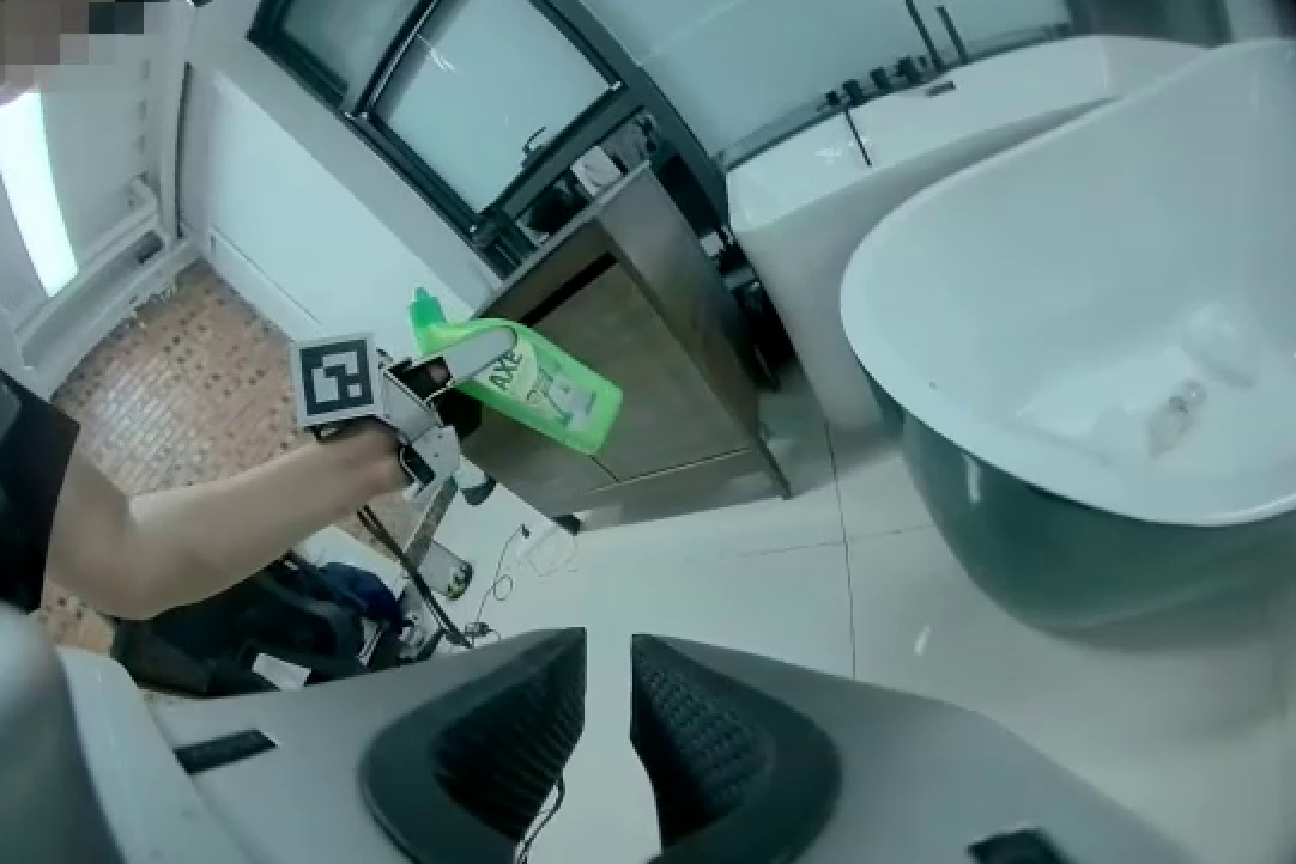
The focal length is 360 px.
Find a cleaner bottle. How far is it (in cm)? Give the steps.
Pixel: (535, 384)
Opposite edges: (410, 315), (614, 422)
Span in the image = sqrt((614 - 410)^2 + (422 - 315)^2) = 230 px
Physical span ≈ 22.6 cm
Distance = focal length * physical span / span in the image = 360 * 22.6 / 230 = 35.4 cm
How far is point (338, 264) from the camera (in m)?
1.282
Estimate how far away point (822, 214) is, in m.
0.477
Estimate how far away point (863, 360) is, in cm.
29.5
